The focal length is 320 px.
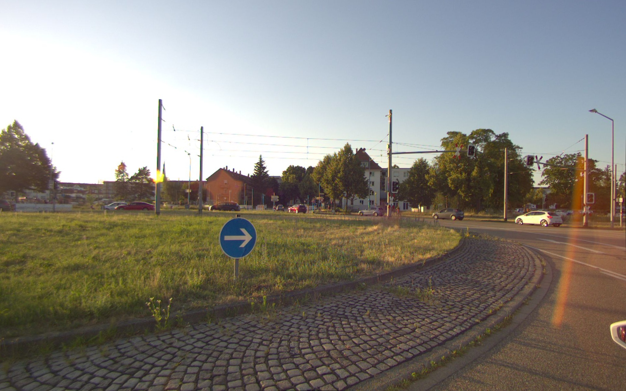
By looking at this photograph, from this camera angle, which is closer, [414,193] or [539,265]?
[539,265]

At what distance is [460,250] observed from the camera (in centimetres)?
942

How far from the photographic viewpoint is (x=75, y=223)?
11532 millimetres

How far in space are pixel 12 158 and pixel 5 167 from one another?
9.90ft

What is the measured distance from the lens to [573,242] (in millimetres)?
13216

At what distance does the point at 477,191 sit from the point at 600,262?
49.1 metres

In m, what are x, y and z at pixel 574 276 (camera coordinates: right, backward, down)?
(5.39, -6.67, 1.57)

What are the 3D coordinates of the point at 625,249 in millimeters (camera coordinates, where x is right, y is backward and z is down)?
(11251, -11662, 1798)

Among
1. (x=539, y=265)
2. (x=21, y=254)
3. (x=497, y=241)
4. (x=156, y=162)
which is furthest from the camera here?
(x=156, y=162)

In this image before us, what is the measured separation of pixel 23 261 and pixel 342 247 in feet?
21.1

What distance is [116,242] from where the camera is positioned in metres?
8.02

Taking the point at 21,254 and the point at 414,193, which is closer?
the point at 21,254

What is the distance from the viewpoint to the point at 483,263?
7374 mm

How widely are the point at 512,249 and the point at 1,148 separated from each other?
73.6m

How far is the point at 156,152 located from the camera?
24129 mm

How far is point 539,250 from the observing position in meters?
10.6

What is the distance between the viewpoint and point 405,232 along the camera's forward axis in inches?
507

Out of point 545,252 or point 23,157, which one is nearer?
point 545,252

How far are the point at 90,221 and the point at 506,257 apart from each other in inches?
545

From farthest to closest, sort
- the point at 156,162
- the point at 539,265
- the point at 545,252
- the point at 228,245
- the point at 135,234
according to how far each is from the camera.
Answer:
the point at 156,162 > the point at 545,252 > the point at 135,234 > the point at 539,265 > the point at 228,245

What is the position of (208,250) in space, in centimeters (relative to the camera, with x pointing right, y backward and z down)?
(-227, -685, 108)

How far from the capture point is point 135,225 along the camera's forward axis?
1159 cm

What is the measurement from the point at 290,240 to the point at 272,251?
1.34 meters
